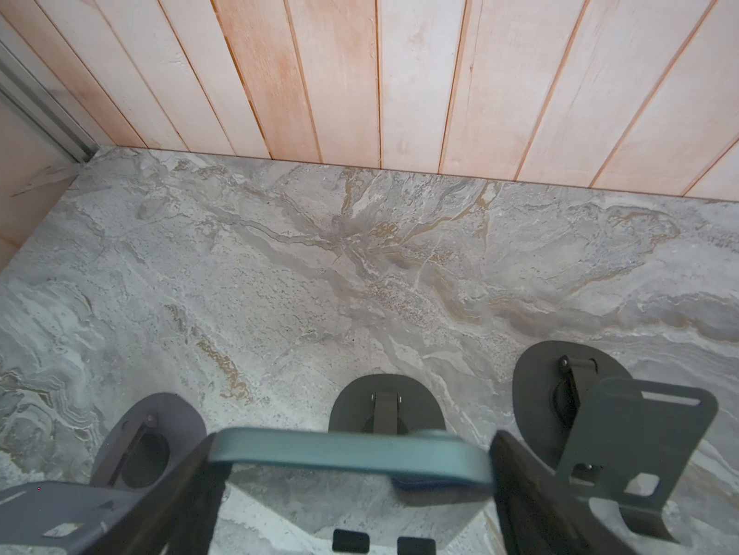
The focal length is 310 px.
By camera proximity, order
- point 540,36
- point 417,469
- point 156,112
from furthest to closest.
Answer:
1. point 156,112
2. point 540,36
3. point 417,469

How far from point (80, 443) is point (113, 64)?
345 millimetres

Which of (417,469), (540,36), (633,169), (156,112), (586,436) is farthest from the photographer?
(156,112)

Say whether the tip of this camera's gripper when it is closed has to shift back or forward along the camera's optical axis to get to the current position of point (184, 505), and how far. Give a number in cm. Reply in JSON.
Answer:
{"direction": "back", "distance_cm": 2.5}

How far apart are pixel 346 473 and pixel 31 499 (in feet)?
0.55

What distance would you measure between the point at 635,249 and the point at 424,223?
0.17m

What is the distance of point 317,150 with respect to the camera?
0.35 meters

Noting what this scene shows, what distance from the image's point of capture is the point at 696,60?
22.1cm

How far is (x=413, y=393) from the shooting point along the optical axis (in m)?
0.23

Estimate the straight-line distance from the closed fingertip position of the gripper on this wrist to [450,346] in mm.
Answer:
163

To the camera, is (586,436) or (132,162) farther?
(132,162)

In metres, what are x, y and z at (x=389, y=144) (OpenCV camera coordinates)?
(0.019, -0.131, 0.324)

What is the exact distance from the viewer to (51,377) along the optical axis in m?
0.26

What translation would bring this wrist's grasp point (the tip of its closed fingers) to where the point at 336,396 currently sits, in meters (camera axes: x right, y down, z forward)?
(-0.021, 0.035, 0.139)

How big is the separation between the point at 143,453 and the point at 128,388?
5.8cm

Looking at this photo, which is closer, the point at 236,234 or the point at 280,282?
the point at 280,282

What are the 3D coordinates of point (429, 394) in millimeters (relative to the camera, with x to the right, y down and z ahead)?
(43, 80, 229)

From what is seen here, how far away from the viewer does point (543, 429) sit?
21.5 cm

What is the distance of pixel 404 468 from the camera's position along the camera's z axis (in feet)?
0.22

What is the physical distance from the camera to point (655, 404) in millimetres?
159

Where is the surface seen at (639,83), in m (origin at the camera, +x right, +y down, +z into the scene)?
(0.201, -0.135, 0.238)

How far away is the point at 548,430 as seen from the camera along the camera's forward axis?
8.45 inches

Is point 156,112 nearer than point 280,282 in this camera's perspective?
No

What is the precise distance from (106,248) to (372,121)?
0.30 metres

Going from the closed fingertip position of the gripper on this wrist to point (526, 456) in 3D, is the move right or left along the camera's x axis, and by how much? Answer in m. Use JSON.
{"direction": "right", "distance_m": 0.045}

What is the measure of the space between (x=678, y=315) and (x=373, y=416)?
0.780 feet

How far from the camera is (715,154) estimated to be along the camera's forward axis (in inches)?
10.53
